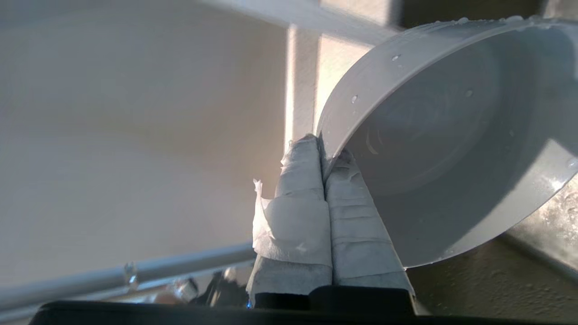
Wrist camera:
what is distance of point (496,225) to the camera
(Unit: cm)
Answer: about 18.0 centimetres
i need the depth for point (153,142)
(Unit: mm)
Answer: about 423 millimetres
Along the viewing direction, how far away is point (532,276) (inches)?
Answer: about 13.7 inches
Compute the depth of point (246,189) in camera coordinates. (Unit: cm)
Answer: about 50.6 centimetres
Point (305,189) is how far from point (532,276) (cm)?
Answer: about 39.9 centimetres
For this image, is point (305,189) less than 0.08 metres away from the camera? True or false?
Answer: false
